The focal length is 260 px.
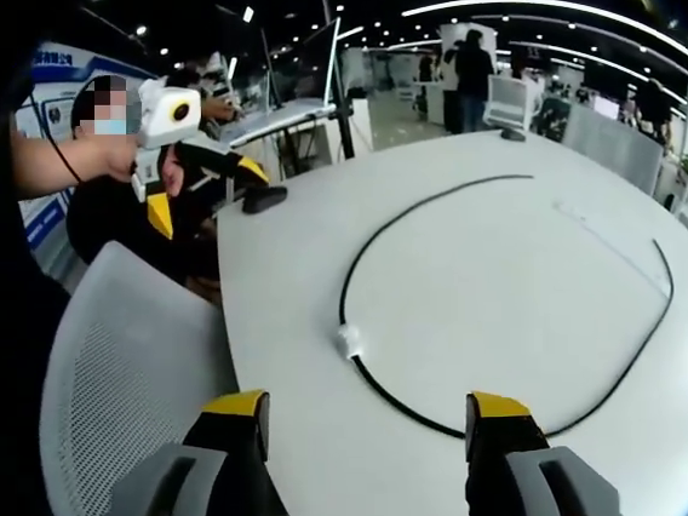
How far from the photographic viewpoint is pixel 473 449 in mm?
61

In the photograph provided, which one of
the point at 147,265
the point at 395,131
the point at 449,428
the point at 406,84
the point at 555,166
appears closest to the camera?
the point at 449,428

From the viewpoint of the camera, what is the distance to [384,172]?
53.5 centimetres

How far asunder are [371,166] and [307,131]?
1.592 meters

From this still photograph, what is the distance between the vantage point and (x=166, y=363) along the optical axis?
8.62 inches

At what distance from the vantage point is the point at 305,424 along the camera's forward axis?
0.183 metres

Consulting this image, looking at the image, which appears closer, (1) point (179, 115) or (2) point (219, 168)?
(1) point (179, 115)

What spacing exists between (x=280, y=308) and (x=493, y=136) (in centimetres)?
88.7

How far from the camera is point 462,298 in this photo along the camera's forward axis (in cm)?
25.5

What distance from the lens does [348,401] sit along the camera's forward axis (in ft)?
0.640

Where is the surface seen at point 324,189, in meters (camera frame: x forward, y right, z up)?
(0.515, -0.042, 0.141)

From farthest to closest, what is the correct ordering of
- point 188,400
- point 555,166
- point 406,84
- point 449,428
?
point 406,84, point 555,166, point 188,400, point 449,428

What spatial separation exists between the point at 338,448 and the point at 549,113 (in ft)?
9.566

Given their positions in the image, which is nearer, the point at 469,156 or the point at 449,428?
the point at 449,428

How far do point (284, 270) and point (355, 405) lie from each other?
0.671 ft

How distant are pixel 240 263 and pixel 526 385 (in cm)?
39.8

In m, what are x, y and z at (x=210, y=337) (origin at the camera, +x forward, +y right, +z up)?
(0.298, -0.181, -0.103)

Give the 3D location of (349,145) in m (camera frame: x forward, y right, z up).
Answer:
(0.756, 0.014, 0.355)

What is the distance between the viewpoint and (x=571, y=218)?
32.7cm

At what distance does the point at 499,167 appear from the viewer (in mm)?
505

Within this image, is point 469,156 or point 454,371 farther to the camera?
point 469,156

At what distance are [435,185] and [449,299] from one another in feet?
0.923

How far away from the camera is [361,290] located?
0.291 m
